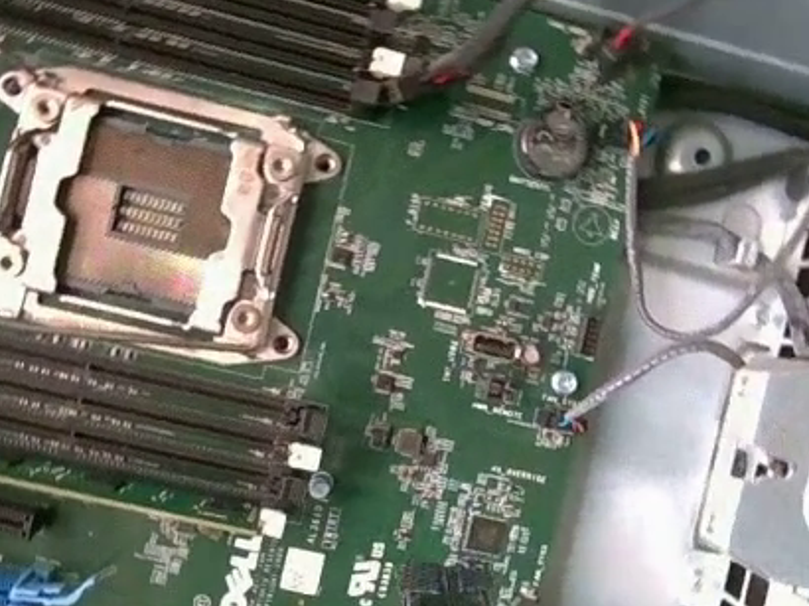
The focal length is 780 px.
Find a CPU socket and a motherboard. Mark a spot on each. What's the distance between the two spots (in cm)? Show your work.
CPU socket: pixel (145, 202), depth ≈ 23.2 cm
Motherboard: pixel (184, 340), depth ≈ 22.9 cm
Offset across the image ≈ 4.3 cm
Depth offset = 23.2 - 22.9 = 0.3 cm
Straight-line distance = √(offset across the image² + depth offset²) = √(4.3² + 0.3²) = 4.3 cm
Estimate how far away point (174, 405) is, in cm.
23.2
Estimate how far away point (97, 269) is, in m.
0.229
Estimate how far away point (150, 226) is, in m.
0.232
